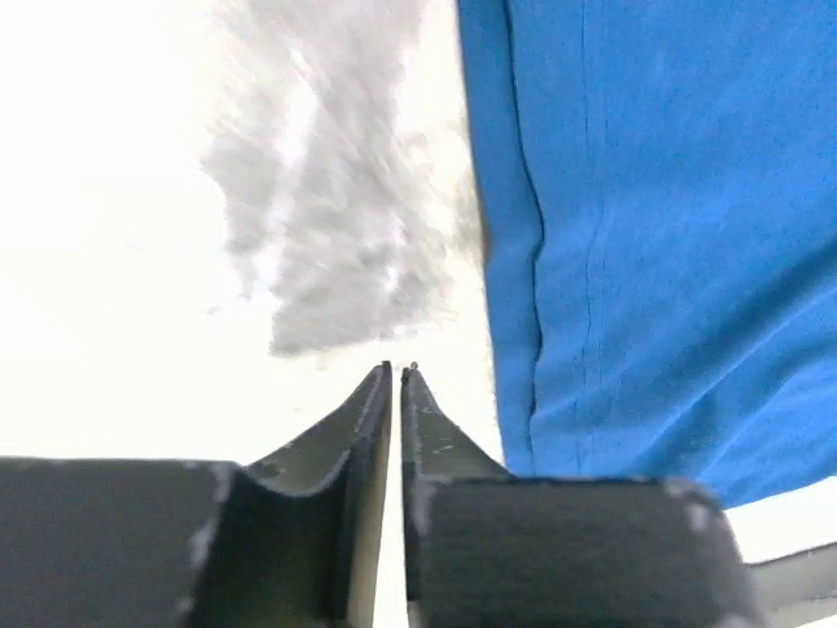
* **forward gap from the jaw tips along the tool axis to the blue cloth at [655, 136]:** 5 cm
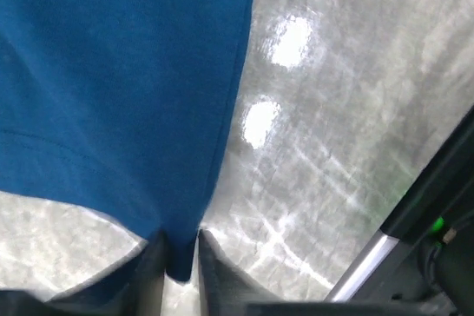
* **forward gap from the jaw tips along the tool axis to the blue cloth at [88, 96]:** 4 cm
